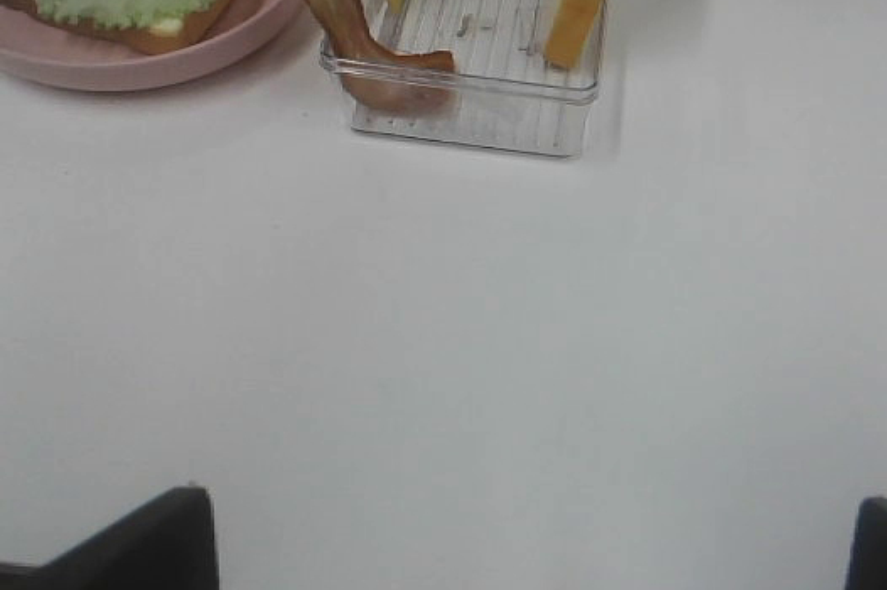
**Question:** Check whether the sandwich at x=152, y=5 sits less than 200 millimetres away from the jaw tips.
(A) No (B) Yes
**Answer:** (A)

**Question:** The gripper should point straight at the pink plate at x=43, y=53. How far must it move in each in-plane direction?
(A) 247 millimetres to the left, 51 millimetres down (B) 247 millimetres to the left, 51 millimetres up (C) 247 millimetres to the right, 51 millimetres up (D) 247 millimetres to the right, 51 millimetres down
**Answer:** (B)

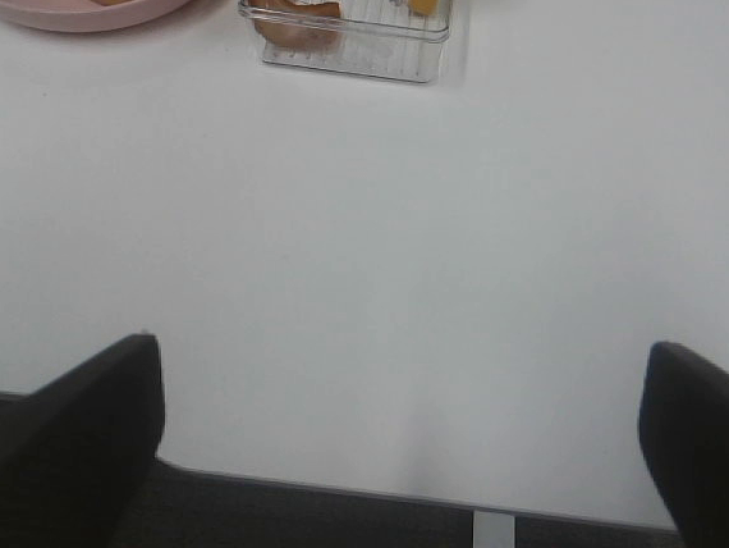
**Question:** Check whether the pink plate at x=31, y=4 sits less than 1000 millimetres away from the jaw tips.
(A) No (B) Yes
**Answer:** (B)

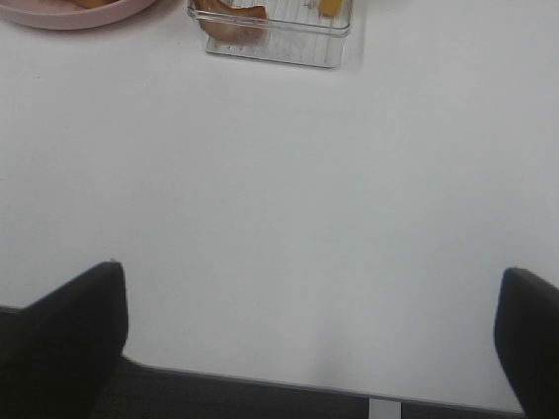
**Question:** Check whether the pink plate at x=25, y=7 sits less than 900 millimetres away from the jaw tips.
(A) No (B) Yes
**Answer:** (B)

